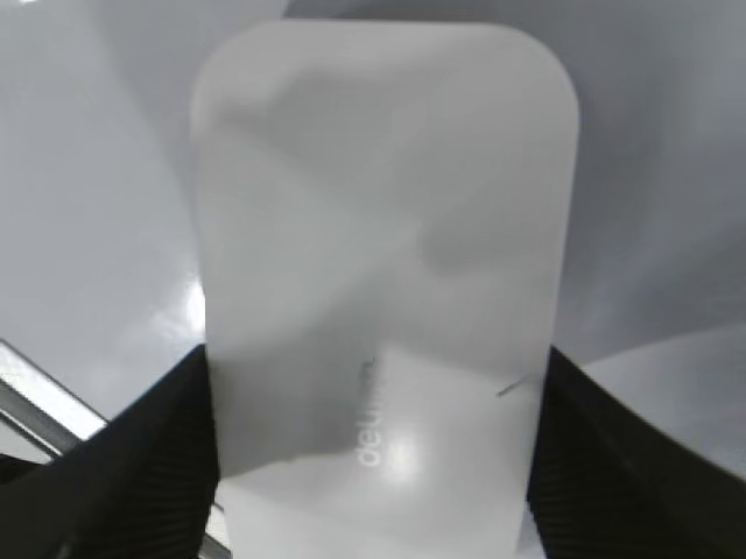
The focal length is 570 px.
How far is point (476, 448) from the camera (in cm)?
10.6
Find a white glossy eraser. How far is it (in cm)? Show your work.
Location: (385, 174)
Endpoints: (204, 289), (557, 289)
Size in the image = 557 − 204 = 353 px
Actual size ≈ 6.0 cm
Distance from the camera = focal length × actual size ÷ size in the image = 570 × 6.0 ÷ 353 = 9.7 cm
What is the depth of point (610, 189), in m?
0.118
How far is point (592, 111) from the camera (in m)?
0.112
